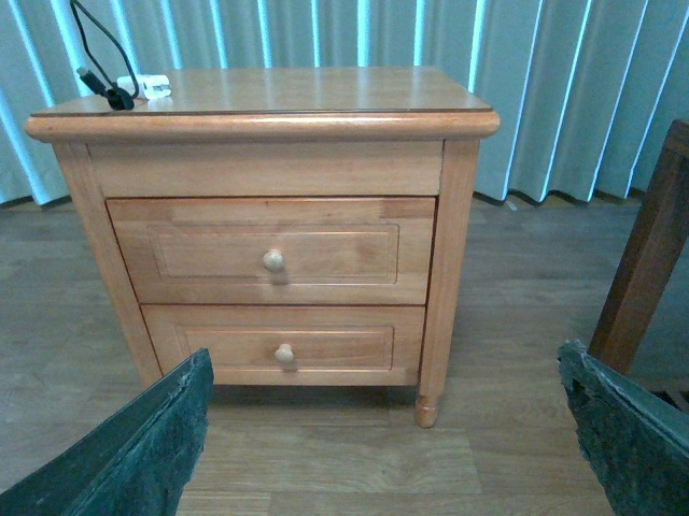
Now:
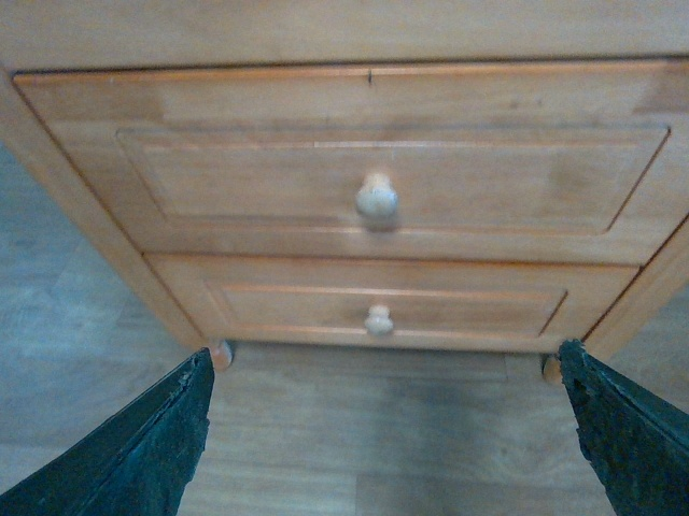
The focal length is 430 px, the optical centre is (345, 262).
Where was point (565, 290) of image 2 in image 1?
[392, 326]
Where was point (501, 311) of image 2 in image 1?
[360, 345]
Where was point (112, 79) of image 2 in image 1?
[152, 201]
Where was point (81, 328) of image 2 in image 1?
[59, 400]
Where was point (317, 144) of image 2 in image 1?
[244, 233]
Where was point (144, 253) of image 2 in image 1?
[141, 304]
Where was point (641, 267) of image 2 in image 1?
[424, 305]
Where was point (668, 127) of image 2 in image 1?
[397, 224]
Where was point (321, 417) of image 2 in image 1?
[248, 455]
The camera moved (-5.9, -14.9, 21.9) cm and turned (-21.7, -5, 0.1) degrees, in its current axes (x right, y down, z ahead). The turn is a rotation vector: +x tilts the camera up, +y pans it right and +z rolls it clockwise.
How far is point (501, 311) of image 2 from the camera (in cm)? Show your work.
Match in image 1: (360, 345)
Lens distortion: small
Without the rotation = (360, 345) rotated by (21.7, 5, -0.1) degrees = (398, 180)
Shift in y = 180 - 311 = -131 px
Pixels from centre = 180 - 262 = -82 px
Depth = (focal length × move down - pixels from centre × move ahead) / shift = (430 × (-14.9) - (-82) × 21.9) / (-131) = (-6407 - (-1795.8)) / (-131) = -4611.2 / (-131) = 35.2 cm
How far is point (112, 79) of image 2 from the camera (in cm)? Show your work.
Match in image 1: (152, 201)
Lens distortion: small
Without the rotation = (152, 201) rotated by (21.7, 5, -0.1) degrees = (173, 22)
Shift in x = 173 - 112 = 61 px
Pixels from centre = 173 - 345 = -172 px
Depth = (focal length × move right - pixels from centre × move ahead) / shift = (430 × (-5.9) - (-172) × 21.9) / 61 = (-2537 - (-3766.8)) / 61 = 1229.8 / 61 = 20.2 cm
